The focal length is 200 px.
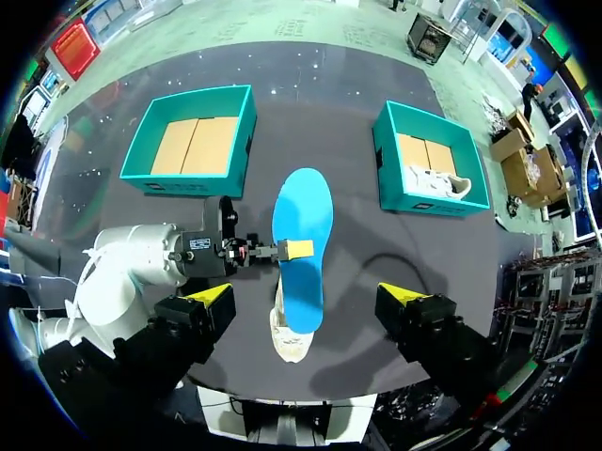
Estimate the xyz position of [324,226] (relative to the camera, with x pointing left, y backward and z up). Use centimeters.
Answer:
(-2.8, -28.7, -1.5)

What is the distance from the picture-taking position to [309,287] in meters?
0.272

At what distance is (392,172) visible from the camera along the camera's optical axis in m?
0.473

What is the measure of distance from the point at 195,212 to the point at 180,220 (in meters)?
0.057

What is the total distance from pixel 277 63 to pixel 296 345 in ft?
3.447

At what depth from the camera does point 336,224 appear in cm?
53.5

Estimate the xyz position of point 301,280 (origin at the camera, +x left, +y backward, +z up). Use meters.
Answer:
(0.005, -0.271, -0.090)

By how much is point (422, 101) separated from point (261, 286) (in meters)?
1.008

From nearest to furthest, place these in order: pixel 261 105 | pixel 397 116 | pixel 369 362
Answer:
pixel 369 362
pixel 397 116
pixel 261 105

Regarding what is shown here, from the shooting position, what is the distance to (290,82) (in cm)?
67.6

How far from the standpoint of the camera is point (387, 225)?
54.4 centimetres

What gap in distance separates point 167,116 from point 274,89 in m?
0.421

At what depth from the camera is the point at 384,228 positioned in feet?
1.775

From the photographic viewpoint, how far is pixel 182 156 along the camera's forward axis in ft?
1.789

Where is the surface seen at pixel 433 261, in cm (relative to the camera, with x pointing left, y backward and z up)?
(-40.6, -52.9, -14.5)

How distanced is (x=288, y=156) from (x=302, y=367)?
0.616m

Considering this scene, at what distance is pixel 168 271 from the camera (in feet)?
0.709

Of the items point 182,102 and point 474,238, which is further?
point 474,238

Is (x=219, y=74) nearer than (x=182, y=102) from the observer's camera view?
No

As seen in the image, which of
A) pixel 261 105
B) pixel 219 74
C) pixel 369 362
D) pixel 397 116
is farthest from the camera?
pixel 219 74

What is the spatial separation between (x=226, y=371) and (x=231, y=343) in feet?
0.359

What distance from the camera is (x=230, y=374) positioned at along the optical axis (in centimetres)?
41.5
